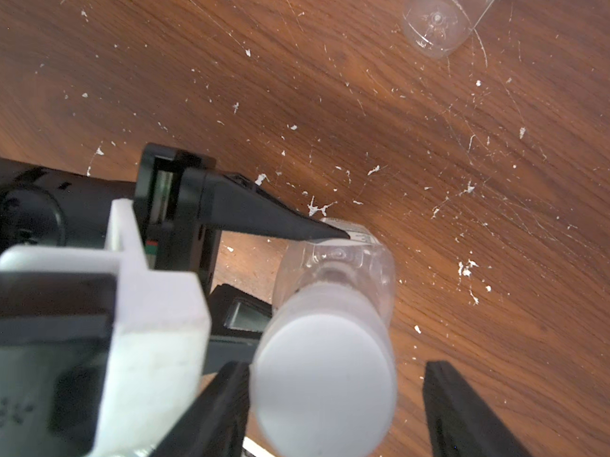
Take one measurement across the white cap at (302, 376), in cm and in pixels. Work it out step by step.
True size ≈ 3.7 cm
Opposite edges: (251, 376), (396, 376)
Size in pixels = 396 − 251 = 145 px
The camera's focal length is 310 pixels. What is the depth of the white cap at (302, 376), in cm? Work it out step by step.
Distance from the camera = focal length × true size / size in pixels = 310 × 3.7 / 145 = 7.9 cm
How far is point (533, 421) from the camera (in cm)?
28.3
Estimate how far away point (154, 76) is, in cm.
30.6
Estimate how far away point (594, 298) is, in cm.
28.8
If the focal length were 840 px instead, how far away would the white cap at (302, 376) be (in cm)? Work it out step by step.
Distance from the camera = focal length × true size / size in pixels = 840 × 3.7 / 145 = 21.4 cm
